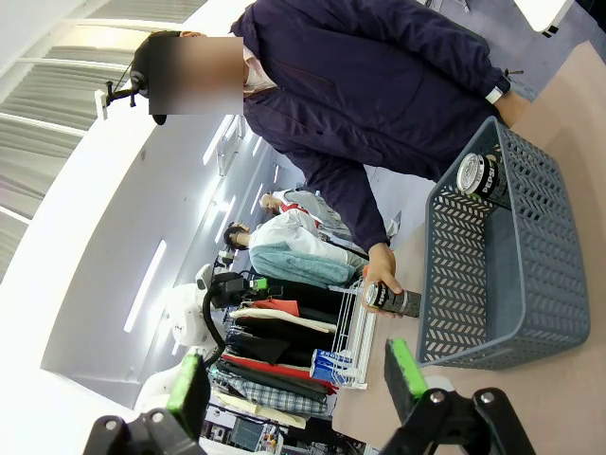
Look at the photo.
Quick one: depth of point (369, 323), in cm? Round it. 110
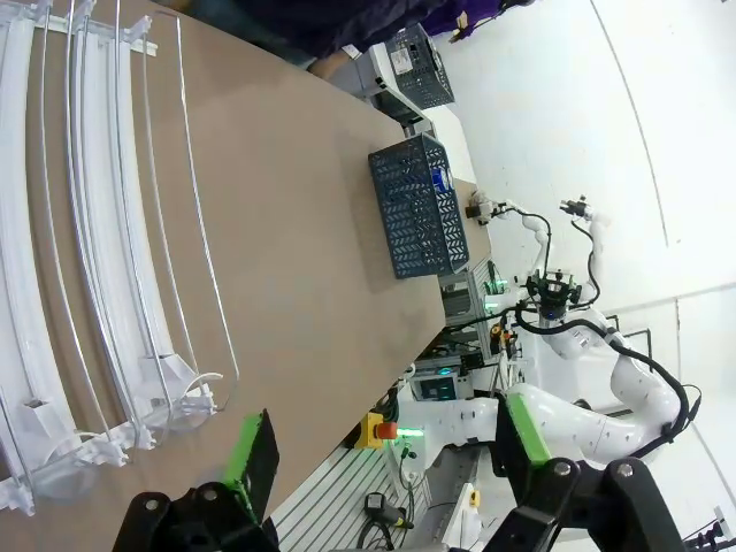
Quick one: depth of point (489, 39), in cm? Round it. 419
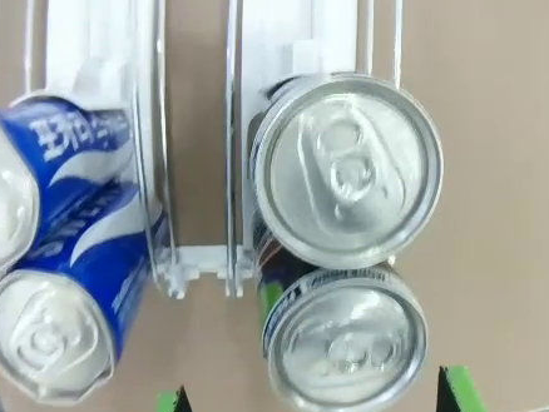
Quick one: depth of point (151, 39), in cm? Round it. 24
